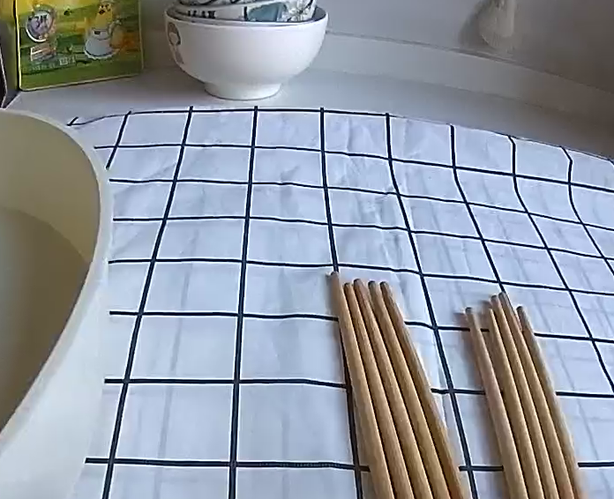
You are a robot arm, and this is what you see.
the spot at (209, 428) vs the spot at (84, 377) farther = the spot at (209, 428)
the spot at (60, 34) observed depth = 18.2in
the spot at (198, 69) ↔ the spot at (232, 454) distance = 13.0in
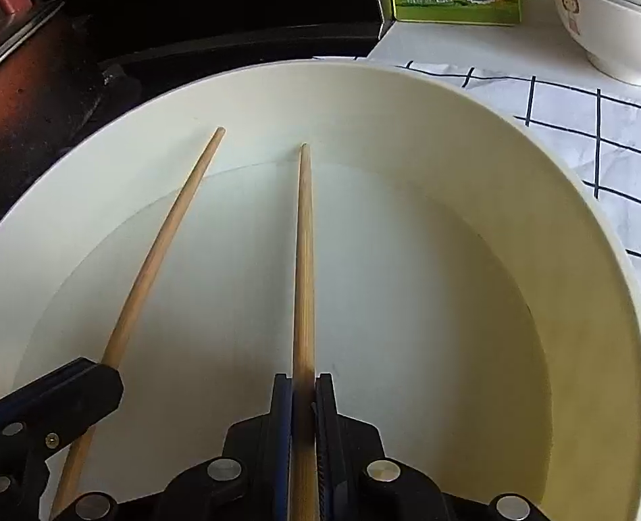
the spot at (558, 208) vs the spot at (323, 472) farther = the spot at (558, 208)
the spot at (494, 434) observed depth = 4.8in
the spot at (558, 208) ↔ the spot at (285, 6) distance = 14.8in
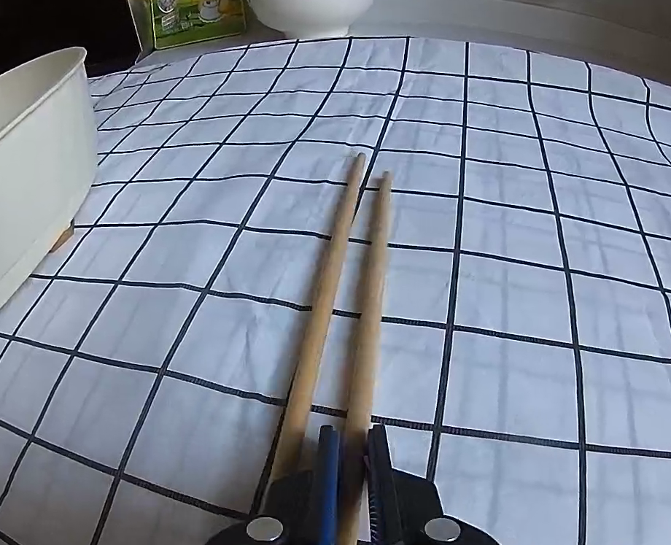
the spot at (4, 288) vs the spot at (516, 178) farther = the spot at (516, 178)
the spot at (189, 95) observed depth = 13.2in
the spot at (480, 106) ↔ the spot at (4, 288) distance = 11.8in
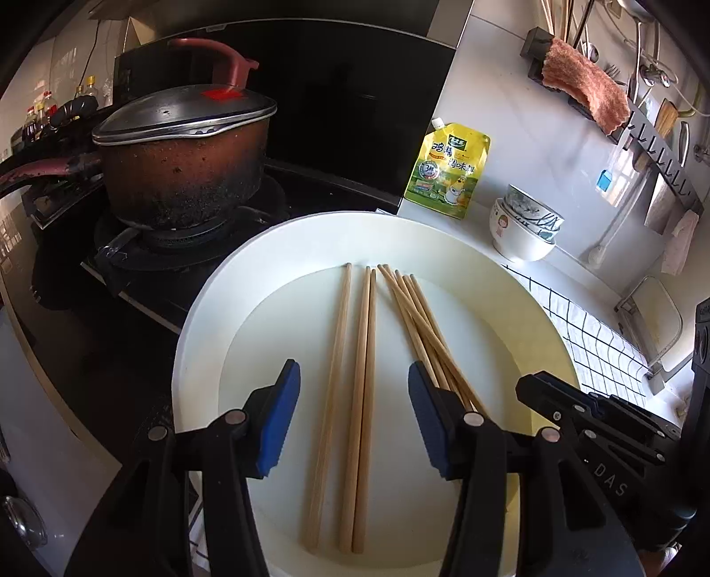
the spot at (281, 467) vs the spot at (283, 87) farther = the spot at (283, 87)
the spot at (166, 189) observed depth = 6.5in
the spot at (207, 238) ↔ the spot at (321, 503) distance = 9.8in
